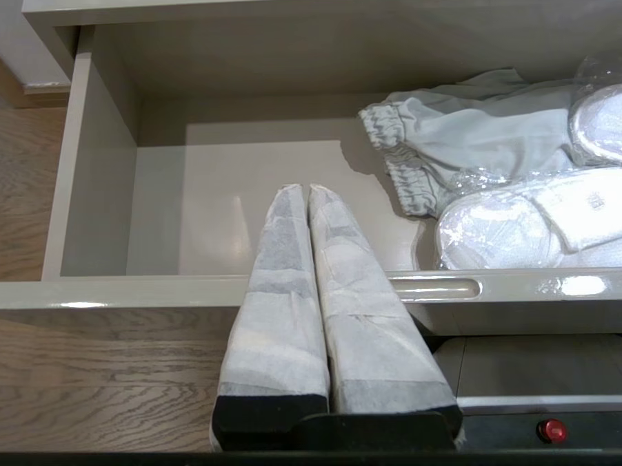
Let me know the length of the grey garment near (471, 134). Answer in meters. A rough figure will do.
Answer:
0.22
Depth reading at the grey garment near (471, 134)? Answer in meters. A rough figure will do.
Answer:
0.51
